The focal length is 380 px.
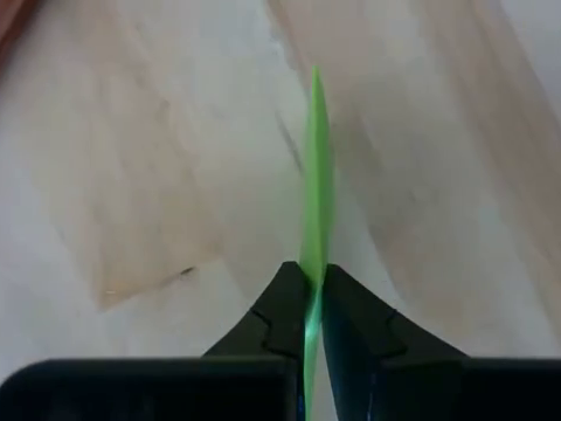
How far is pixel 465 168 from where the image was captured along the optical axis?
120 mm

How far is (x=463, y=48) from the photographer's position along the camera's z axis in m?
0.119

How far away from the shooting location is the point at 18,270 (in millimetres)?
114

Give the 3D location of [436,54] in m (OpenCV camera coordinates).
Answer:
(0.049, -0.049, 0.119)

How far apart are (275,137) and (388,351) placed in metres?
0.075

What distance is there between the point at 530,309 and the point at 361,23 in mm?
106

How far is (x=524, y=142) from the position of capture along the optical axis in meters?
0.121

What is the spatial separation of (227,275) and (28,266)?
0.061 m

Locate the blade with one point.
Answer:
(316, 176)

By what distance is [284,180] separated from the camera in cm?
11.7

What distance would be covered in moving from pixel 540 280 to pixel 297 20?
0.373 feet

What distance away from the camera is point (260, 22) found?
115 millimetres

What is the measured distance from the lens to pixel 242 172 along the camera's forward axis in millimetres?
117

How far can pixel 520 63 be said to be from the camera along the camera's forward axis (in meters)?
0.120

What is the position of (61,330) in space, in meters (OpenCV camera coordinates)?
(-0.068, 0.037, 0.115)
